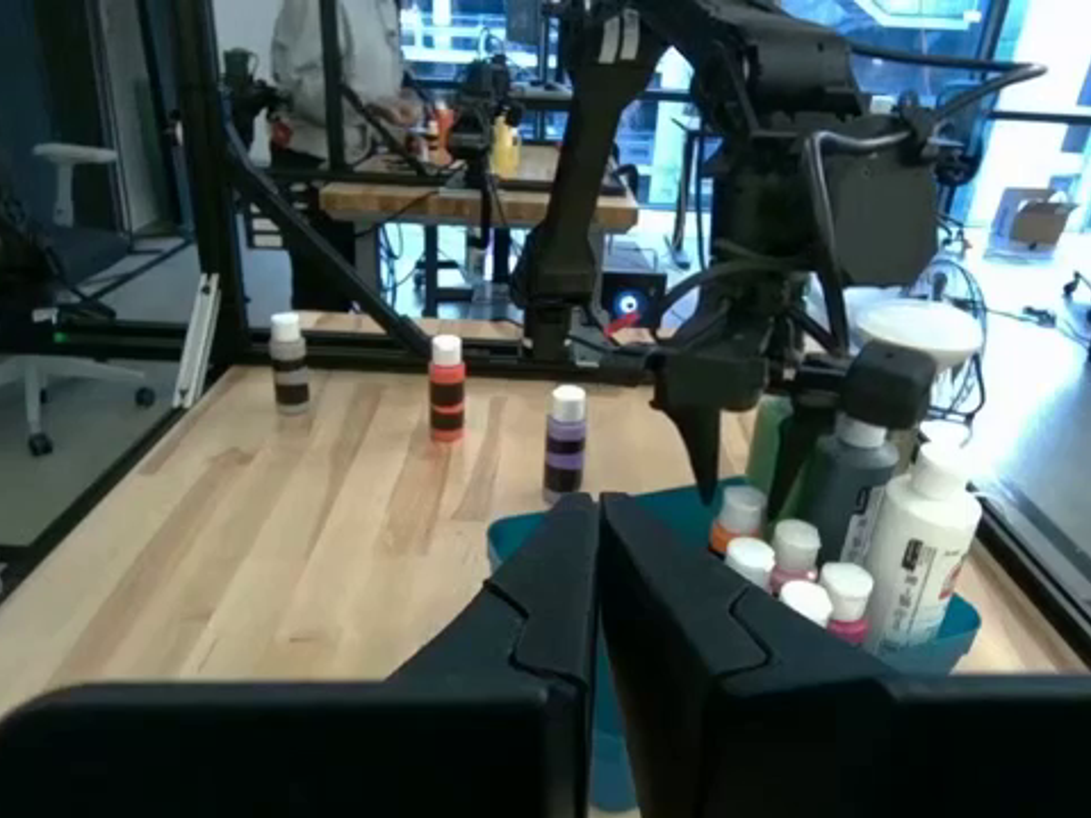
The longest side of the tall white bottle at (925, 522) is approximately 12cm.
The small white bottle at (750, 554) appears at a camera distance of 41cm.
